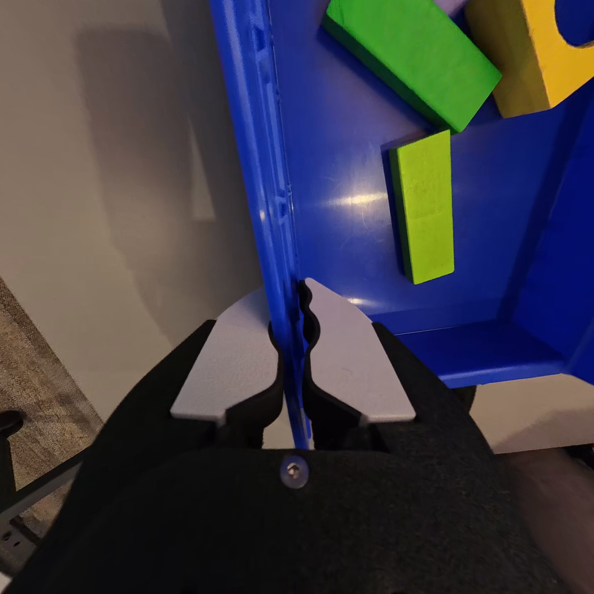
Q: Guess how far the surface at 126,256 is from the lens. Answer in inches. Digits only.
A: 6.8
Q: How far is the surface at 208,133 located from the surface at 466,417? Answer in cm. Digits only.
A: 17.6
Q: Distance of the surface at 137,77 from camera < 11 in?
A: Yes
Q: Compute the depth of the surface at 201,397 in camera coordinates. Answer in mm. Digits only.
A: 67
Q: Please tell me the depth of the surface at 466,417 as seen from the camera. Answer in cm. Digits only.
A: 6.4
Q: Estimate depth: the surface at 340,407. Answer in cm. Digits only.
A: 6.6
